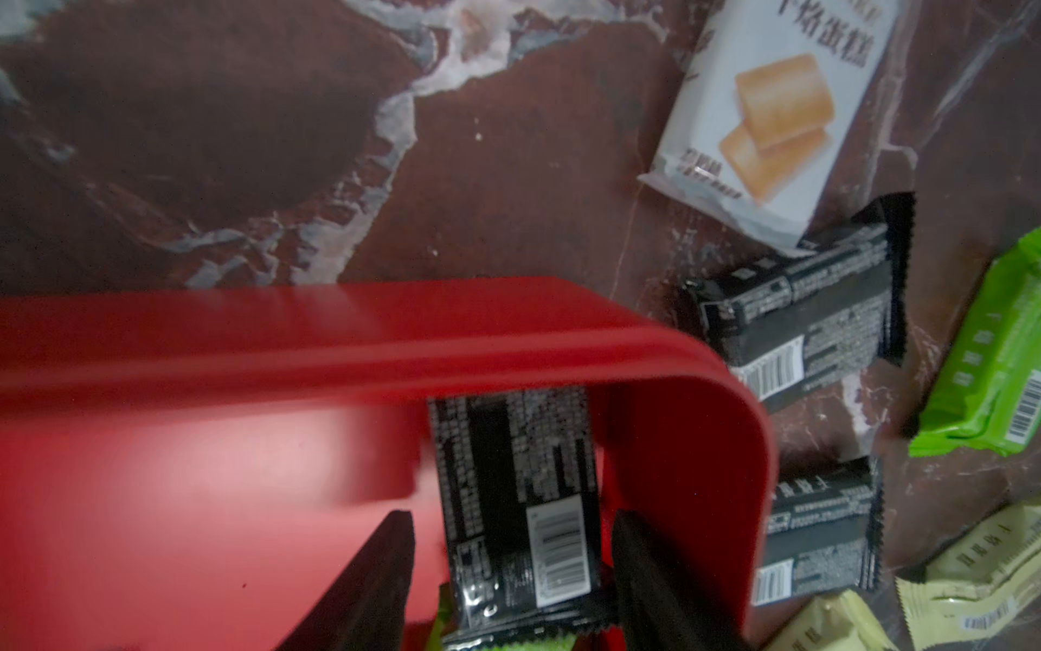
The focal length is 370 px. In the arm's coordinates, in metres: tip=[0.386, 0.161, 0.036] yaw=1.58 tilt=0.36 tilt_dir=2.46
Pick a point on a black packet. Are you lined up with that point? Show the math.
Black packet: pixel (509, 450)
Where the gripper would land: (513, 528)
Offset right in the picture: about -0.001 m
Offset up in the picture: about 0.022 m
Picture right, in the arm's axes = (cos(yaw), sin(yaw)) = (cos(1.58), sin(1.58)) = (-0.009, 1.000)
Picture up, in the arm's axes = (-sin(yaw), cos(yaw)) = (-1.000, -0.009)
Move = offset right * picture right + offset up * picture up = -0.001 * (-0.009, 1.000) + 0.022 * (-1.000, -0.009) = (-0.022, -0.001) m
Goal = tip + move = (0.386, 0.161) + (-0.022, -0.001) = (0.364, 0.160) m
Distance to move = sqrt((-0.022)^2 + (-0.001)^2) = 0.022 m
Lined up (within 0.02 m)? 0.022 >= 0.02, so no
